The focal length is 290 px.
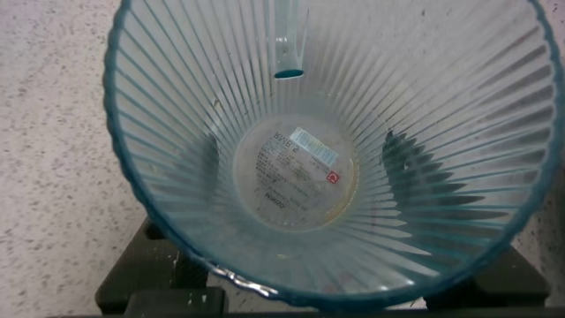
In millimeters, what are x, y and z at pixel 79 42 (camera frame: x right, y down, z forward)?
(-186, -109, 267)

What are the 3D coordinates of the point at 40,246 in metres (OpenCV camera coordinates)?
(-0.177, 0.067, 0.211)

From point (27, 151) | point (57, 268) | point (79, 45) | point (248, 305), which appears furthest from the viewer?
point (79, 45)

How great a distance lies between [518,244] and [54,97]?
1.233 feet

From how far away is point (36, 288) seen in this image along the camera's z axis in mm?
202

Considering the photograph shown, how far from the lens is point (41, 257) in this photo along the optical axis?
0.685ft

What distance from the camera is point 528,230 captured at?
7.17 inches

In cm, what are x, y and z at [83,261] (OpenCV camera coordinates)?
(-14.0, 7.5, 20.5)

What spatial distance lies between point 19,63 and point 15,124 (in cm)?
6.5

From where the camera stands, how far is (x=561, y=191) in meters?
0.187

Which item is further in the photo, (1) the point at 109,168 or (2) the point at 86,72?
(2) the point at 86,72

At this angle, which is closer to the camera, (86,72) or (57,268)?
(57,268)

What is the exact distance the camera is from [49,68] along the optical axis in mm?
261

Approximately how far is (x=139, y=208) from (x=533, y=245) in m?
0.268

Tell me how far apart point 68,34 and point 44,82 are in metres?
0.054

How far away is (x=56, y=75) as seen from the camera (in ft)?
0.846

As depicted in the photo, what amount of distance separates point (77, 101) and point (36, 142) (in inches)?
1.86

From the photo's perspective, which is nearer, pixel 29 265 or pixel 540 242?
pixel 540 242

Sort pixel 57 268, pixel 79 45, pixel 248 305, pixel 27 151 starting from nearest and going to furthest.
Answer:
pixel 248 305
pixel 57 268
pixel 27 151
pixel 79 45

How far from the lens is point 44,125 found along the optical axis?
0.797 ft

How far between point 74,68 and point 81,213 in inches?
5.35

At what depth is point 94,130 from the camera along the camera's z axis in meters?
0.237

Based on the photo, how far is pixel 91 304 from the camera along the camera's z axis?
0.196 meters
